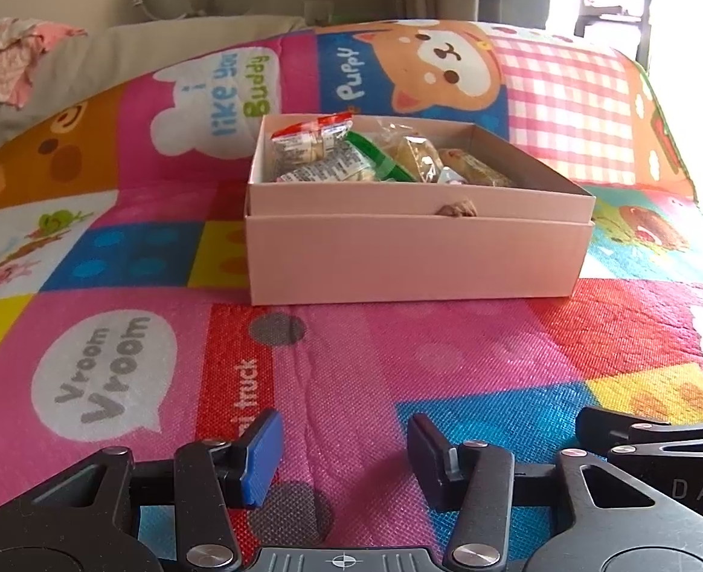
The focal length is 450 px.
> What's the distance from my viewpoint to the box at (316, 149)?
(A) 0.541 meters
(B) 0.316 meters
(B)
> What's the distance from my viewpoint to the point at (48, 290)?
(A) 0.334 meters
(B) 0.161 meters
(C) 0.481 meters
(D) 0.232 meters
(D)
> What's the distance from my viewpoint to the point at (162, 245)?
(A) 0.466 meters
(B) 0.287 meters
(B)
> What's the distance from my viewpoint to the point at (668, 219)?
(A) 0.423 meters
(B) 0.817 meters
(A)
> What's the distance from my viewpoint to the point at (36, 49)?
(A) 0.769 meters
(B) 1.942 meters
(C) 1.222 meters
(A)
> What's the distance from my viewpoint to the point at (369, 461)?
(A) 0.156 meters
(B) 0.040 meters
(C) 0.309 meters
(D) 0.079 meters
(A)
